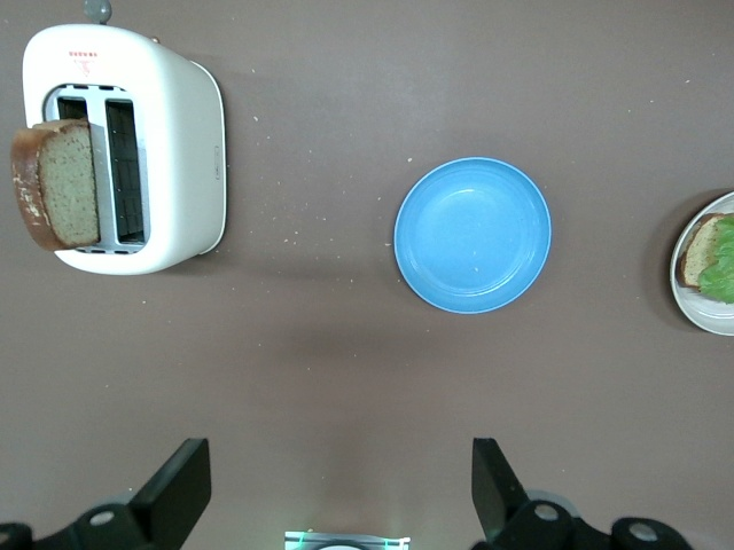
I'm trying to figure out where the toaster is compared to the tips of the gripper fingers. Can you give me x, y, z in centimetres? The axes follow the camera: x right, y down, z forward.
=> (-18.5, -21.9, 22.5)
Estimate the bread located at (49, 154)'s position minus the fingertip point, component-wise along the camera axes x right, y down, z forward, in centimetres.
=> (-24.2, -16.1, 18.2)
